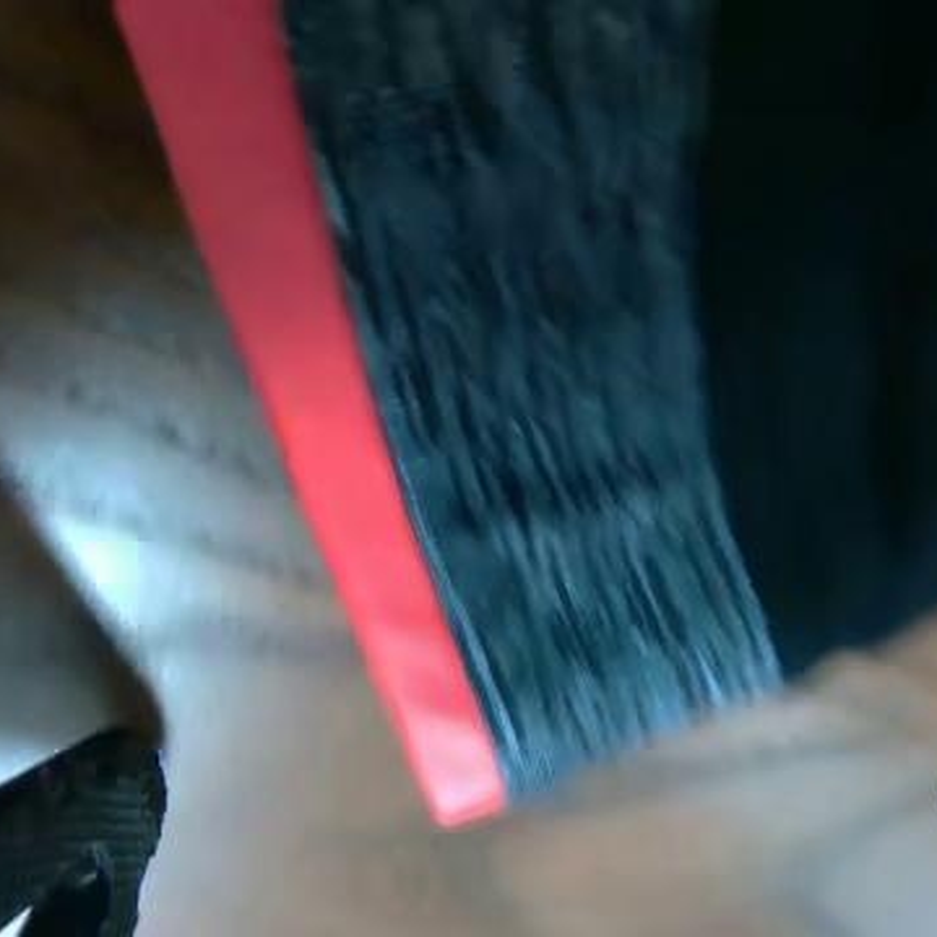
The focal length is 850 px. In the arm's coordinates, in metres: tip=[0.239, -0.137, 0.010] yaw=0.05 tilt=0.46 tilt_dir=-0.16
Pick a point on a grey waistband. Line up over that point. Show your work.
Grey waistband: at (555, 469)
Going straight down, the gripper lands at: (485, 650)
Gap right in the picture ≈ 0.009 m
Gap up in the picture ≈ 0.026 m
Picture right, in the arm's axes = (cos(yaw), sin(yaw)) = (cos(0.05), sin(0.05)) = (0.999, 0.050)
Picture up, in the arm's axes = (-sin(yaw), cos(yaw)) = (-0.050, 0.999)
Move = gap right · picture right + gap up · picture up = 0.009 · (0.999, 0.050) + 0.026 · (-0.050, 0.999) = (0.008, 0.026) m
New position = tip + move = (0.239, -0.137) + (0.008, 0.026) = (0.247, -0.111) m
Distance to move = √(0.008² + 0.026²) = 0.027 m
Already lined up (within 0.02 m)? 0.027 ≥ 0.02, so no
